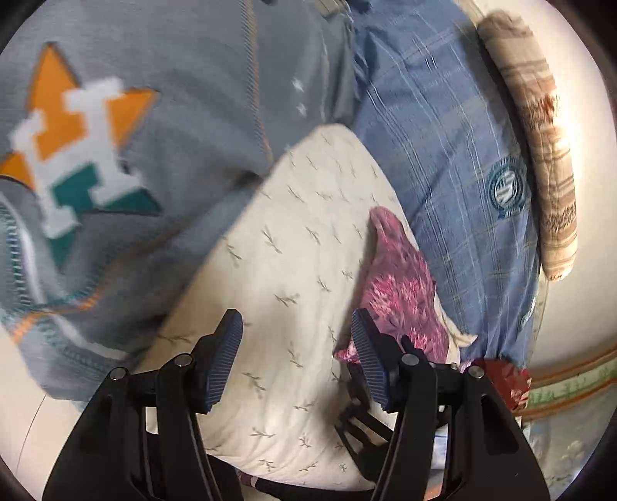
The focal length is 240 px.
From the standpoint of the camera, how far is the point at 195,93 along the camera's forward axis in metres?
0.092

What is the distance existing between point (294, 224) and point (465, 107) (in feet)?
1.502

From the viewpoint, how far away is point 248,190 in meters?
0.195

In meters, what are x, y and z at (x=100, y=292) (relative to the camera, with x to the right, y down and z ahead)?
(-0.105, 0.023, 0.095)

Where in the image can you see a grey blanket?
(134, 135)

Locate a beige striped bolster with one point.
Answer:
(540, 154)

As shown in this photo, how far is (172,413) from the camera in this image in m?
0.050

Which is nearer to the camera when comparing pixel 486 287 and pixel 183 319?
pixel 183 319

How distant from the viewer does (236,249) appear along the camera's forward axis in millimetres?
172

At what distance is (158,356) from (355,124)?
0.436 metres

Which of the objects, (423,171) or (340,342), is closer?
(340,342)

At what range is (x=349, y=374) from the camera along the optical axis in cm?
22.4

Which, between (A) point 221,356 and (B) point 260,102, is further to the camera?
(B) point 260,102

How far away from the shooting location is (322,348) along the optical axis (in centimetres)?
20.3

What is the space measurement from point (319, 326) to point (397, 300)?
0.412ft

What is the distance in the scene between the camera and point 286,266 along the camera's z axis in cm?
19.7

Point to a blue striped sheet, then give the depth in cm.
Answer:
[463, 173], 40.3 cm

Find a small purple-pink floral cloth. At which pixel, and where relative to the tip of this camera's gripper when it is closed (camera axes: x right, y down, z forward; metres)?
(401, 292), offset (0.140, 0.021, 0.156)

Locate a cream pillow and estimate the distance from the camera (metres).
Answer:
(293, 270), 0.201 metres

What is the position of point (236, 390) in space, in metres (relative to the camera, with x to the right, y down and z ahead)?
(-0.041, 0.098, 0.143)

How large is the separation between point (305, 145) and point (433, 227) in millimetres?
367

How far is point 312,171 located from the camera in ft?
0.870
